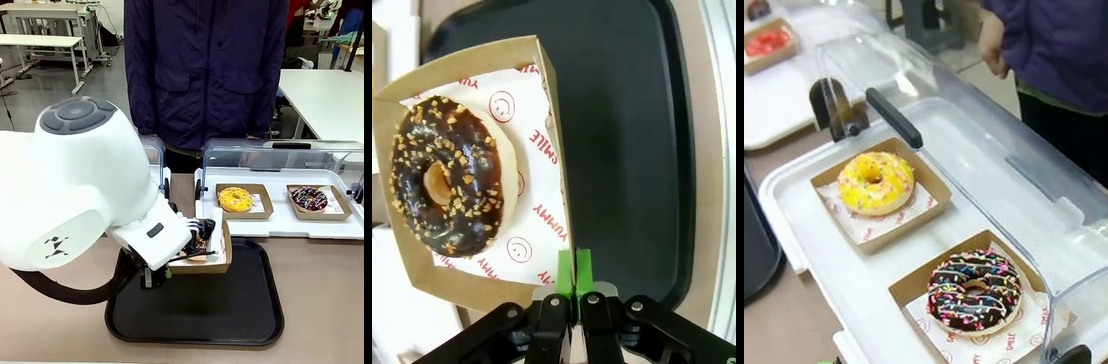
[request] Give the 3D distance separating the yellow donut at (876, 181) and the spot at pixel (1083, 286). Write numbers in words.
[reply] Fourteen inches.
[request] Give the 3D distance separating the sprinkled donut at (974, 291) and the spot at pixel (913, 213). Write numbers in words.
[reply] Six inches.
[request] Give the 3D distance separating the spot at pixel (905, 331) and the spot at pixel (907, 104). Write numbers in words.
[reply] Nine inches.
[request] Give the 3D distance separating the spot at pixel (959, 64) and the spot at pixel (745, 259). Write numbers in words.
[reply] Eighty-one inches.
